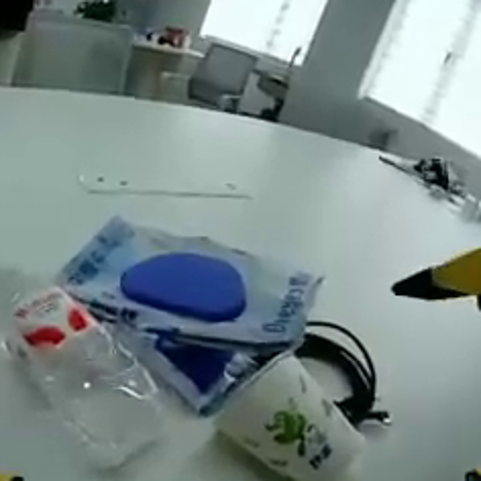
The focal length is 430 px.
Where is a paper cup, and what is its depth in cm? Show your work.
Position in the image: (280, 416)
Edges: (265, 464), (322, 392)
Size in the image = √((322 - 265)² + (464 - 392)²) = 92 px
Actual size ≈ 5.8 cm
Depth = focal length · actual size / size in the image = 430 · 5.8 / 92 = 27.1 cm
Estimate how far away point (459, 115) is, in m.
2.29
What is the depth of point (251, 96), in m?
3.27
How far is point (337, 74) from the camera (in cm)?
290.8
